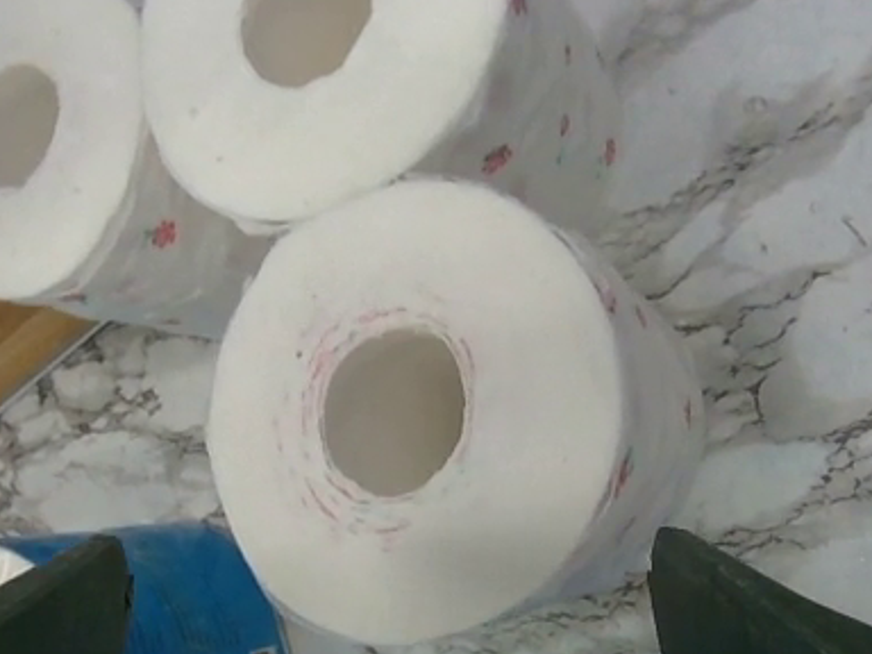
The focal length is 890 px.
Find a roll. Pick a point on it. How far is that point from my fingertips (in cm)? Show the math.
Where the fingertips would meet: pixel (384, 556), depth ≈ 14.9 cm
Roll: pixel (457, 416), depth ≈ 20.6 cm
Ahead = object depth − fingertip depth = 20.6 − 14.9 = 5.7 cm
Right of the fingertips ≈ 1.4 cm
Down from the fingertips ≈ -2.5 cm
Total distance = √(ahead² + right² + down²) = √(5.7² + 1.4² + (-2.5)²) = 6.4 cm
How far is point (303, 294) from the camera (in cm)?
22.3
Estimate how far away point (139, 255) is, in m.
0.272
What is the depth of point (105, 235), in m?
0.258
